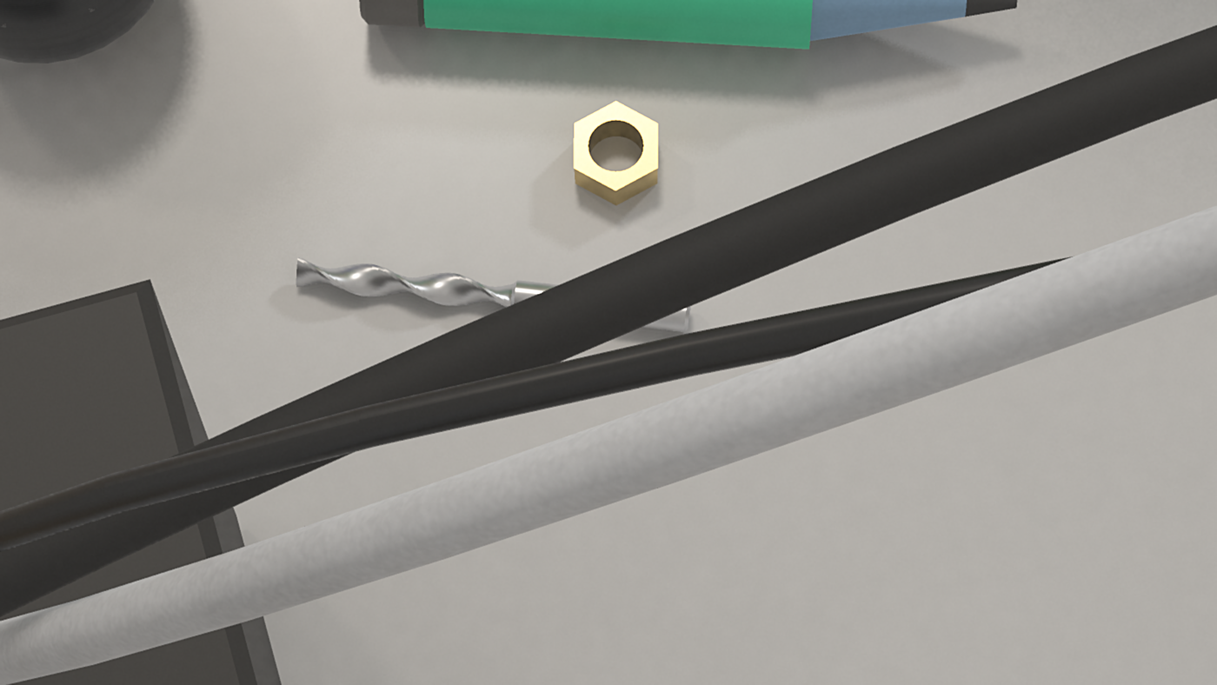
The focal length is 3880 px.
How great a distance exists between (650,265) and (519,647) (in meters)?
0.166

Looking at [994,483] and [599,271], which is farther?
[994,483]

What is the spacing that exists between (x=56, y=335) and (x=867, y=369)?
0.206 metres

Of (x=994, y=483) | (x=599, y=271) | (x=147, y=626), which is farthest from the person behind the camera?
(x=994, y=483)

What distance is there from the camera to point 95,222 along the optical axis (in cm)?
60.2

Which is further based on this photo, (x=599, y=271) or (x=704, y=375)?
(x=704, y=375)

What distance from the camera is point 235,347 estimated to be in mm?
595

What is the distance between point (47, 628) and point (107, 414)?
0.373ft

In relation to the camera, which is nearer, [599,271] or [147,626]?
[147,626]

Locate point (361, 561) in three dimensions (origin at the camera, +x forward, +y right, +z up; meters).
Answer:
(0.325, -0.021, -0.018)

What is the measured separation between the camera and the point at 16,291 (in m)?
0.599

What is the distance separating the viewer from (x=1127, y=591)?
580 mm

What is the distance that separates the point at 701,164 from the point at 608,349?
3.4cm

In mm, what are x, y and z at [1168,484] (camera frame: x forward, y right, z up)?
(586, 85, -21)

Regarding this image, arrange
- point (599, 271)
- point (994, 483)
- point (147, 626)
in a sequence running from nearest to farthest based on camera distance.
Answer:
point (147, 626) < point (599, 271) < point (994, 483)

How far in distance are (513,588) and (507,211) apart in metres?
0.061

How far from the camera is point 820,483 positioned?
23.10 inches

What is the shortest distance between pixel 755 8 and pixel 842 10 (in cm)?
1.4

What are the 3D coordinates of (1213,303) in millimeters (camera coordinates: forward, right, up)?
(595, 93, 6)

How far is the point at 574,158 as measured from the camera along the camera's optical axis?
0.605m

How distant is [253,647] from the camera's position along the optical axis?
19.38 inches

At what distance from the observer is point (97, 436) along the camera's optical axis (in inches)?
18.79

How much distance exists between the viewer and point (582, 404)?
1.940 feet
